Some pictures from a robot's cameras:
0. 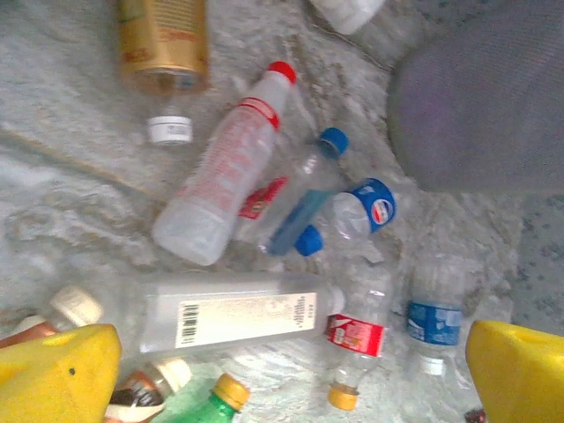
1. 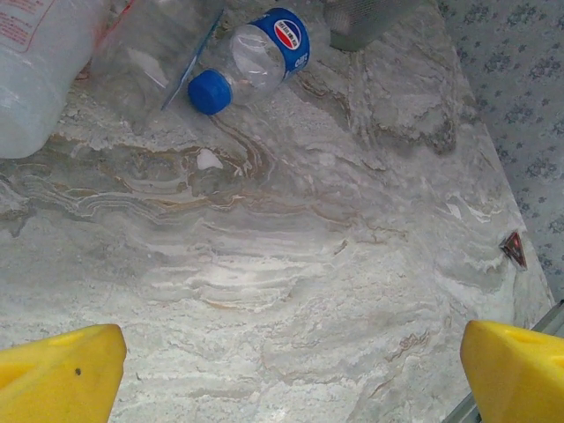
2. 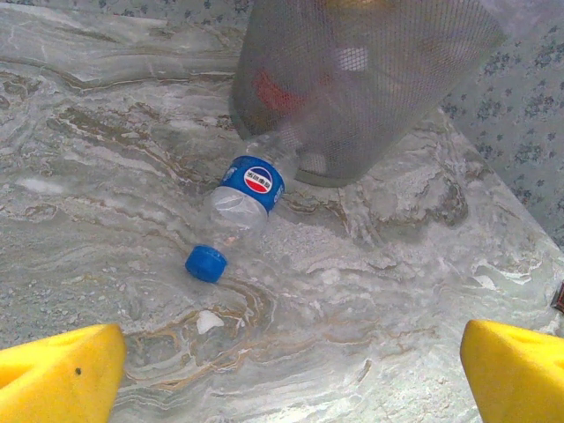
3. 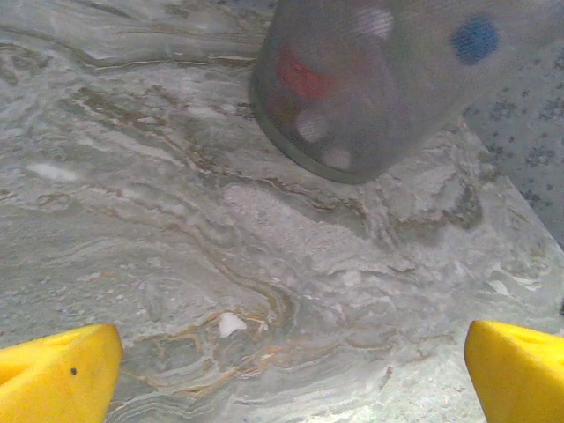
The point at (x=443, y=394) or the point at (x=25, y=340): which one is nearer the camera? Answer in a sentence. Out of the point at (x=443, y=394) and the point at (x=25, y=340), closest to the camera is the point at (x=25, y=340).
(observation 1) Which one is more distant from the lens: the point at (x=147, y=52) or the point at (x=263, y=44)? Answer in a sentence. Of the point at (x=147, y=52) and the point at (x=263, y=44), the more remote from the camera is the point at (x=263, y=44).
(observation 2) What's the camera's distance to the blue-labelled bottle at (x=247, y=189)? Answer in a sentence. From the lens, the blue-labelled bottle at (x=247, y=189) is about 298 mm away.
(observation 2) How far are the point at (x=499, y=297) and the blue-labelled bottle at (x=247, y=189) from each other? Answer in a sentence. The actual distance between the point at (x=499, y=297) and the blue-labelled bottle at (x=247, y=189) is close to 363 mm.
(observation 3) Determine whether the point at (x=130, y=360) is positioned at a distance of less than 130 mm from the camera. No
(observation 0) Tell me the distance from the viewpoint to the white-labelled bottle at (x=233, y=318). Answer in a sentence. The camera is separated from the white-labelled bottle at (x=233, y=318) by 265 mm.
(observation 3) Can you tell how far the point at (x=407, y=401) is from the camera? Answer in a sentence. The range from the camera to the point at (x=407, y=401) is 301 mm.
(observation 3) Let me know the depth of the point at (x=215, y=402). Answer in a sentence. The point at (x=215, y=402) lies at roughly 235 mm from the camera.
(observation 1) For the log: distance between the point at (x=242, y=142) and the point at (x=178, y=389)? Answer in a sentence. The straight-line distance between the point at (x=242, y=142) and the point at (x=178, y=389) is 194 mm.
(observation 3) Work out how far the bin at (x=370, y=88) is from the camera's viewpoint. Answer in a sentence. The bin at (x=370, y=88) lies at roughly 306 mm from the camera.
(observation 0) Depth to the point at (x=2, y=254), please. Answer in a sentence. Judging by eye, the point at (x=2, y=254) is 230 mm from the camera.
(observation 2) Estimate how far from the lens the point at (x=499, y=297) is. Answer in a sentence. Along the camera's viewing axis, the point at (x=499, y=297) is 441 mm out.
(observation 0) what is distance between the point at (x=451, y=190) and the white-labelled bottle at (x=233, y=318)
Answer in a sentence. The straight-line distance between the point at (x=451, y=190) and the white-labelled bottle at (x=233, y=318) is 338 mm.
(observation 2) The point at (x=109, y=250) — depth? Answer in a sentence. The point at (x=109, y=250) has a depth from the camera of 280 mm.
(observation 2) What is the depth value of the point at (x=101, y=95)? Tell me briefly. The point at (x=101, y=95) is at a depth of 362 mm.
